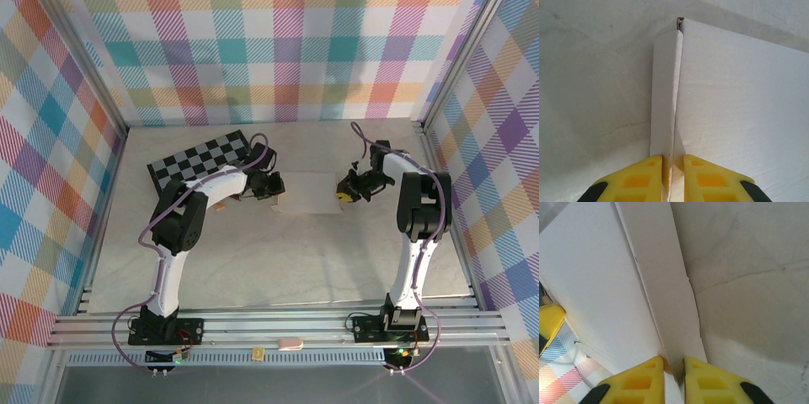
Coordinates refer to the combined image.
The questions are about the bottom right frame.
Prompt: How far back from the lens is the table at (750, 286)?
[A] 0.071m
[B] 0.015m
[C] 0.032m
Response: A

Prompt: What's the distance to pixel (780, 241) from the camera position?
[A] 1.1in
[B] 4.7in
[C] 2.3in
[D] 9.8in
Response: C

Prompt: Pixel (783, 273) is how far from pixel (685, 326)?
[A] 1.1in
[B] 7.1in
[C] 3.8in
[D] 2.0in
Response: D

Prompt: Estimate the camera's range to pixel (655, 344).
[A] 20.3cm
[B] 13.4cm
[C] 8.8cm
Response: C

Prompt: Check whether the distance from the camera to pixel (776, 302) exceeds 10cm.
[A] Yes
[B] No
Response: B

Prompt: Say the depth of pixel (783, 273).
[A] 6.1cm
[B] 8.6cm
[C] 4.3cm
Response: A

